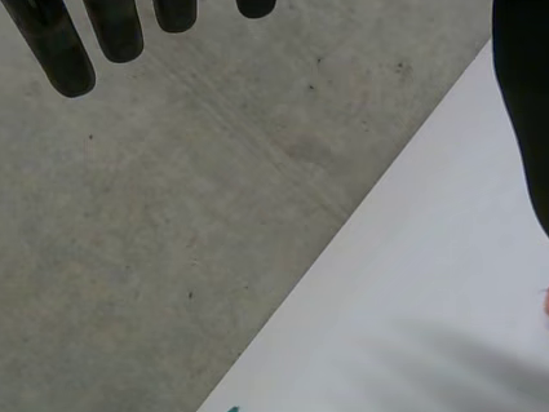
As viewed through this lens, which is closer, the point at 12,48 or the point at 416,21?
the point at 12,48

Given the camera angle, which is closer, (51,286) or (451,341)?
(451,341)

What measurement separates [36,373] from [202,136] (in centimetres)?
34.9

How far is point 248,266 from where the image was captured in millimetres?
656

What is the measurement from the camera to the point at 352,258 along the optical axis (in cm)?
57.2

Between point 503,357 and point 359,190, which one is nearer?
point 503,357

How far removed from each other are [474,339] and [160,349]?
1.395ft

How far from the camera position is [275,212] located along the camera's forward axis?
0.66 metres

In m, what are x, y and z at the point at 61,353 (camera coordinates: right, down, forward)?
(-0.256, 0.177, 0.602)

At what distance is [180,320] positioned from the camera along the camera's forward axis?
63.5cm

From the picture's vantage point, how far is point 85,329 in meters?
0.61

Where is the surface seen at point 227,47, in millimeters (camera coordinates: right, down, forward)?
(-59, -203, 649)

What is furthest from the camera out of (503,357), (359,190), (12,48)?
(359,190)

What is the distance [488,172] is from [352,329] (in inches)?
7.22

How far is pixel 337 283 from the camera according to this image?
0.55 meters

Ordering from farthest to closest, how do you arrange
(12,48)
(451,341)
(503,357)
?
1. (12,48)
2. (451,341)
3. (503,357)

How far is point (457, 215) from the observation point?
43.6 centimetres

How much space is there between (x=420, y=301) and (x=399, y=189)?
232 mm

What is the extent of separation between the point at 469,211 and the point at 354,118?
29.8 cm

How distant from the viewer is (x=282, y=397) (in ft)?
1.54

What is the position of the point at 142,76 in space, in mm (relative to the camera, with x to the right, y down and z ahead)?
(-163, -159, 624)

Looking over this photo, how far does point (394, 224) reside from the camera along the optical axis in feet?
1.76

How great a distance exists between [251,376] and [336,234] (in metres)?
0.22
